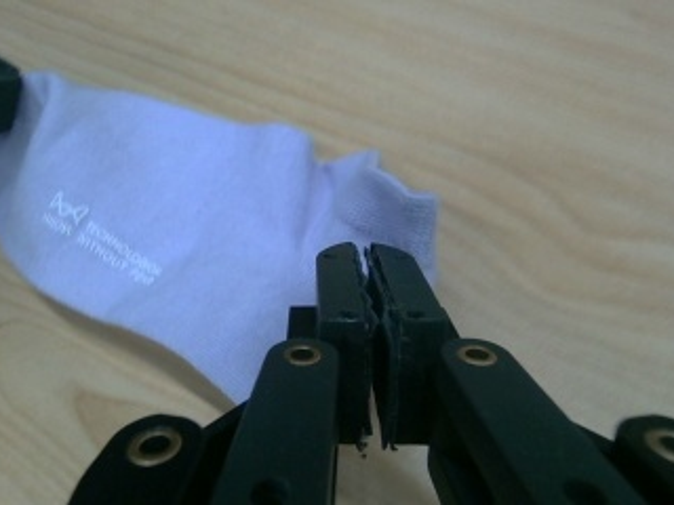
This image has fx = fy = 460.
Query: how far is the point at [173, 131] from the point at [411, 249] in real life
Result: Roughly 10.3 cm
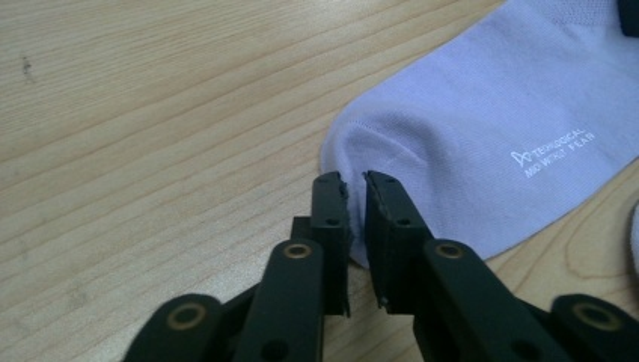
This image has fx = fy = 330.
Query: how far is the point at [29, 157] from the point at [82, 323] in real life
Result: Roughly 6.5 cm
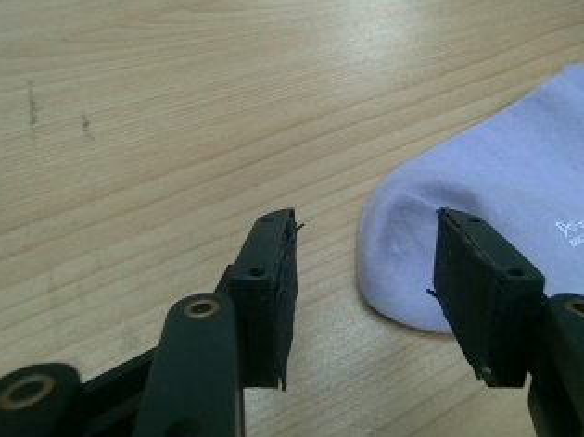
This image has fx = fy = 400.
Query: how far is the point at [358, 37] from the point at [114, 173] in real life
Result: Roughly 13.5 cm
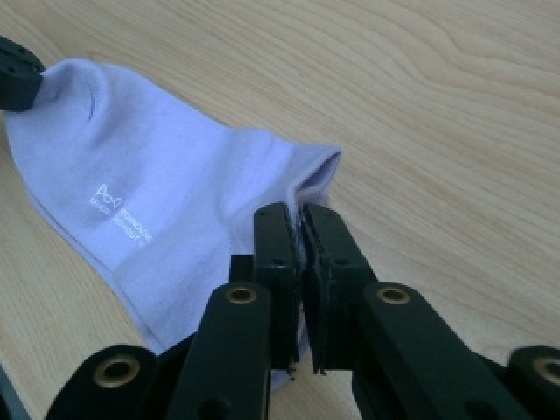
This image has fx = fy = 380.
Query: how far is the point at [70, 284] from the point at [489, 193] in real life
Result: Roughly 18.0 cm
